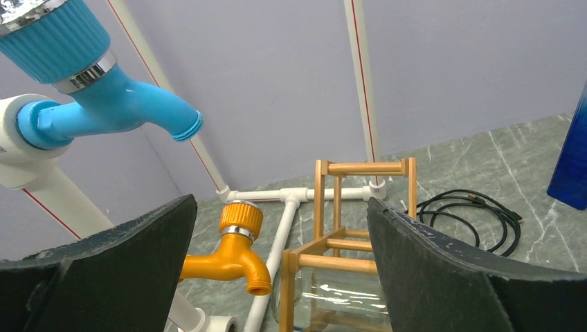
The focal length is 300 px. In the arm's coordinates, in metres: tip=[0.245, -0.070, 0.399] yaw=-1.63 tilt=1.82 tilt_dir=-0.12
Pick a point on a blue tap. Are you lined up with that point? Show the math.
Blue tap: at (54, 38)
Going straight down, the gripper lands: below the picture
Gap right in the picture ≈ -0.067 m
Gap up in the picture ≈ 0.010 m
Picture right, in the arm's axes = (cos(yaw), sin(yaw)) = (cos(-1.63), sin(-1.63)) = (-0.059, -0.998)
Picture up, in the arm's axes = (-sin(yaw), cos(yaw)) = (0.998, -0.059)
Move = gap right × picture right + gap up × picture up = -0.067 × (-0.059, -0.998) + 0.010 × (0.998, -0.059) = (0.014, 0.066) m
Goal = tip + move = (0.245, -0.070) + (0.014, 0.066) = (0.259, -0.004) m
Length of the move = √(0.014² + 0.066²) = 0.067 m
Lined up (within 0.02 m)? 0.067 ≥ 0.02, so no
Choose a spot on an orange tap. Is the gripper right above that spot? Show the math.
Orange tap: at (233, 263)
Going straight down, the gripper lands: below the picture
Gap right in the picture ≈ -0.066 m
Gap up in the picture ≈ 0.041 m
Picture right, in the arm's axes = (cos(yaw), sin(yaw)) = (cos(-1.63), sin(-1.63)) = (-0.059, -0.998)
Picture up, in the arm's axes = (-sin(yaw), cos(yaw)) = (0.998, -0.059)
Move = gap right × picture right + gap up × picture up = -0.066 × (-0.059, -0.998) + 0.041 × (0.998, -0.059) = (0.045, 0.063) m
Goal = tip + move = (0.245, -0.070) + (0.045, 0.063) = (0.290, -0.007) m
Length of the move = √(0.045² + 0.063²) = 0.077 m
Lined up (within 0.02 m)? 0.077 ≥ 0.02, so no
